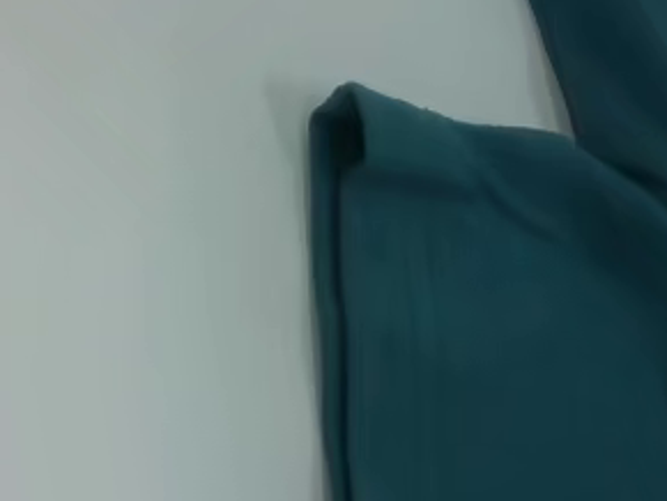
Q1. How far is point column 470, row 469 from me, looking through this camera? Report lengths in cm.
A1. 25.4 cm

Q2. Find the distance between point column 511, row 387 and the camera. Report lengths in cm.
A2. 27.1 cm

Q3. How far is it from point column 341, row 299 over to point column 72, row 99? Report lengths in cm.
A3. 6.2 cm

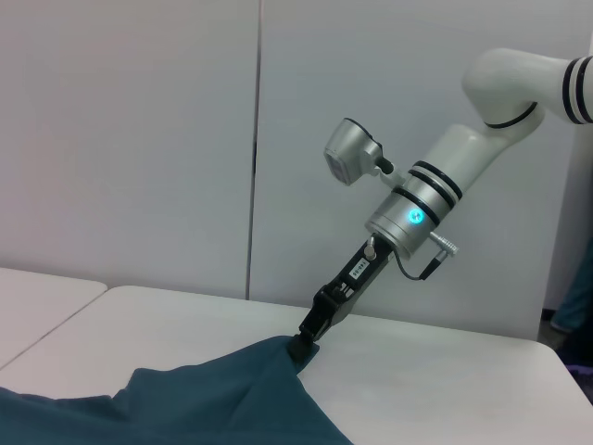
Q4. How far is point column 389, row 253 from me, looking through this camera? Report lengths in cm.
A4. 54.6 cm

Q5. Find the distance between point column 13, row 280 and the camera. Report lengths in cm.
A5. 78.8 cm

Q6. How far is it from point column 200, row 49 over to point column 205, row 186? Report lengths in cm.
A6. 17.9 cm

